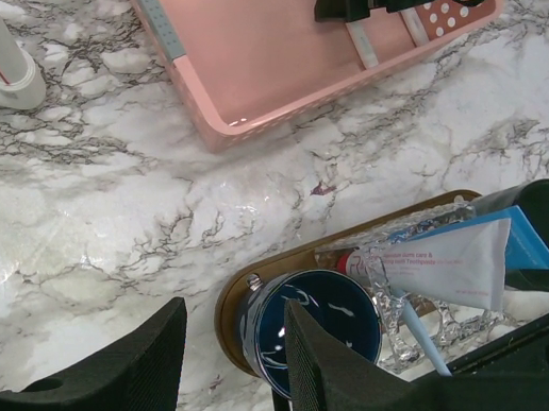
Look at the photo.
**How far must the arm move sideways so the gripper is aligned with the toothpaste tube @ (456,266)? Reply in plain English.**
To be in line with the toothpaste tube @ (456,266), the fingertips should slide 5 in right.

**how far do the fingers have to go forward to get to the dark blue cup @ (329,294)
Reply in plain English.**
The approach-axis offset between the TCP and the dark blue cup @ (329,294) is 4 in.

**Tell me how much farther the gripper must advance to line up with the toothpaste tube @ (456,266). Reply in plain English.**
The axial distance from the jaws to the toothpaste tube @ (456,266) is 3 in.

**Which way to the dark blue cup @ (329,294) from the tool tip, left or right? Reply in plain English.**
Relative to the gripper, the dark blue cup @ (329,294) is on the right.

